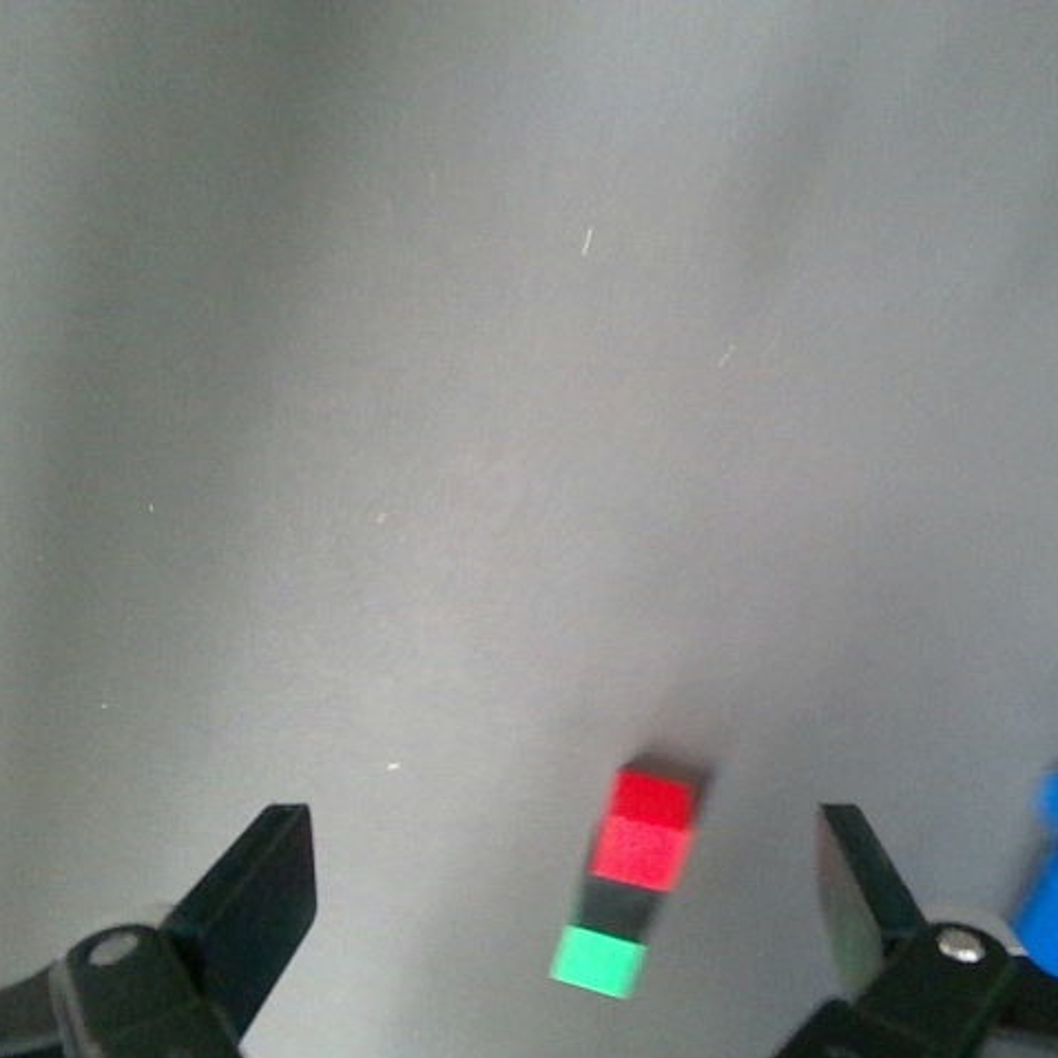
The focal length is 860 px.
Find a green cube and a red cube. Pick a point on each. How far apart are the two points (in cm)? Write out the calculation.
Green cube: at (594, 961), depth ≈ 41.0 cm
Red cube: at (645, 839), depth ≈ 38.2 cm
Difference across the image ≈ 7.3 cm
Depth difference = 41.0 − 38.2 = 2.8 cm
Distance = √(difference across the image² + depth difference²) = √(7.3² + 2.8²) = 7.8 cm
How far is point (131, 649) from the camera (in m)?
0.412
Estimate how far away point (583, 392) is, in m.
0.353
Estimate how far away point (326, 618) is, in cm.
39.7
